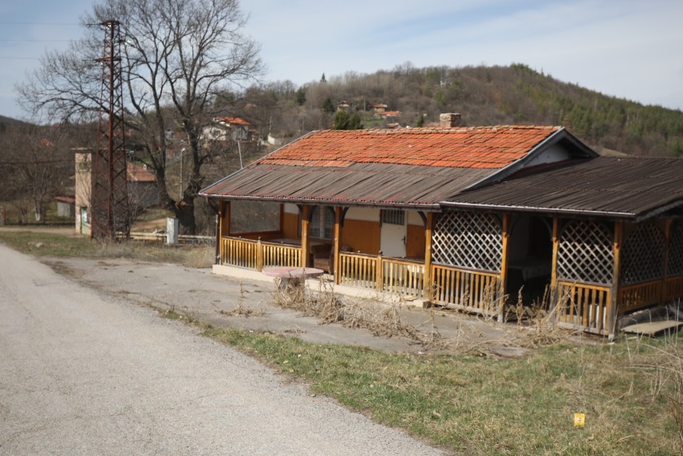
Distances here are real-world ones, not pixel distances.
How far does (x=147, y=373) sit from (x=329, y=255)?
10.2m

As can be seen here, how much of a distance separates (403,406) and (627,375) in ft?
11.0

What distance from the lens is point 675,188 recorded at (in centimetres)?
1186

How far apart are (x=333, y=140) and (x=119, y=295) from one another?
29.7 ft

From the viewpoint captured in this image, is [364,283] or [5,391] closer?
[5,391]

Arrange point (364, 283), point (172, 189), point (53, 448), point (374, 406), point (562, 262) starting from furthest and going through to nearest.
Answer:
1. point (172, 189)
2. point (364, 283)
3. point (562, 262)
4. point (374, 406)
5. point (53, 448)

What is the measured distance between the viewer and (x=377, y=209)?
17487 millimetres

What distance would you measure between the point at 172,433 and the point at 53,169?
5372 cm

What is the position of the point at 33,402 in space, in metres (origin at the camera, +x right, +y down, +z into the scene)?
(-3.53, 2.01, 7.26)

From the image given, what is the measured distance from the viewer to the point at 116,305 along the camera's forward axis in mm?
13780

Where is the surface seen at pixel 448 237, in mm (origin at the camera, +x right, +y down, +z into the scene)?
(2355, 211, 13825)

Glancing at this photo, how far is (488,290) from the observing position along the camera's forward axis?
13.1 metres

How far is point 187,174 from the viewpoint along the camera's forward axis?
42.4 meters

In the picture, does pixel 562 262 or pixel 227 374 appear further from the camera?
pixel 562 262

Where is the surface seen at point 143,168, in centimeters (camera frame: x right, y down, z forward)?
(-1763, -533, 5609)

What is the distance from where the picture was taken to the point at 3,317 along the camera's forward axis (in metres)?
12.3

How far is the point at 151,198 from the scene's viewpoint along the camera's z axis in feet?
154

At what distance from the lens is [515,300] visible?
14.5 metres

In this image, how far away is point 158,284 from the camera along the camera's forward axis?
17266mm

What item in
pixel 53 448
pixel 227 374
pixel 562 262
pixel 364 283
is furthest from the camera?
pixel 364 283

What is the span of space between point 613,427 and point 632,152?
67.9 meters

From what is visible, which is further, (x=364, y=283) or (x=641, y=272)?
(x=364, y=283)

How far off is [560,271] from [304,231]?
7.35 m
